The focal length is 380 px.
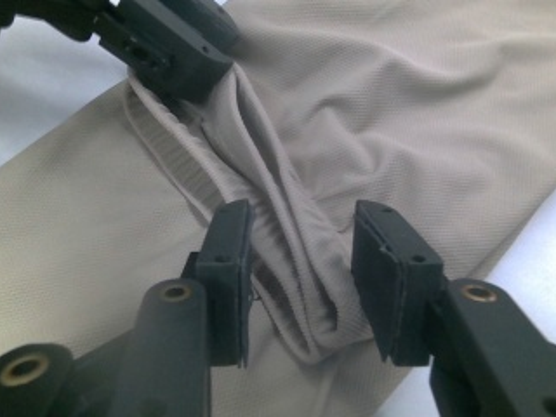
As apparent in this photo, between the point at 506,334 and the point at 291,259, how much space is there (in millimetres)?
55

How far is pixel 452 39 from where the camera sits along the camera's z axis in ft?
0.557

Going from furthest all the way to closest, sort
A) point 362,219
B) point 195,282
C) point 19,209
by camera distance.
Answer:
point 19,209
point 362,219
point 195,282

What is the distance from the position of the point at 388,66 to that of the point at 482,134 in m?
0.043

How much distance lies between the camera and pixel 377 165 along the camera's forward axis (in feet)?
0.406

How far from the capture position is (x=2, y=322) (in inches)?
3.85

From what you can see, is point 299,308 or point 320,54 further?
point 320,54

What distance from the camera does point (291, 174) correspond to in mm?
124

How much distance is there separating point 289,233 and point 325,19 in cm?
12.3

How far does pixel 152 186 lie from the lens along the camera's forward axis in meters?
0.127

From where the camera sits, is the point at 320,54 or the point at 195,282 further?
the point at 320,54

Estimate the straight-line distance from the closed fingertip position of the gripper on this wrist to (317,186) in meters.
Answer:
0.019

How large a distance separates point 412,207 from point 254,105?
0.065 metres

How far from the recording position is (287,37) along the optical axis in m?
0.157

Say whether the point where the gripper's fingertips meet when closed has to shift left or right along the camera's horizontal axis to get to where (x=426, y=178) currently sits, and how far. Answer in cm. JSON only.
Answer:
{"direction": "right", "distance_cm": 4.0}

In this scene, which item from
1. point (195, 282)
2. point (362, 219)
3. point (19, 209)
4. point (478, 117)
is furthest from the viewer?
point (478, 117)

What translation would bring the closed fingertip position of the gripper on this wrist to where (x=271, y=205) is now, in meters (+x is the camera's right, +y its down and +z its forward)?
(-0.008, -0.007, 0.003)

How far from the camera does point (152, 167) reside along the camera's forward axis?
13.3 centimetres

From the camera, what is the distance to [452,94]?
6.01 inches

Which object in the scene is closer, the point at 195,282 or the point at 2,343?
the point at 195,282

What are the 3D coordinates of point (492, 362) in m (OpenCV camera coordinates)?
(0.029, 0.021, 0.051)

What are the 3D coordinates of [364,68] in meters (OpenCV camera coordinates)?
(0.034, -0.055, 0.149)

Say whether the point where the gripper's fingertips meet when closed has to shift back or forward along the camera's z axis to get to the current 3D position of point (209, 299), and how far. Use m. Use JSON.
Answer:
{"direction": "back", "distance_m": 0.043}

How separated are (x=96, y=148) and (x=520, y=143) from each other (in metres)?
0.152

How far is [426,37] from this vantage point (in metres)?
0.171

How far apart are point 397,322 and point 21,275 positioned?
100 mm

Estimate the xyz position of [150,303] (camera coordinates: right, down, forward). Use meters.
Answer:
(-0.022, 0.016, 0.064)
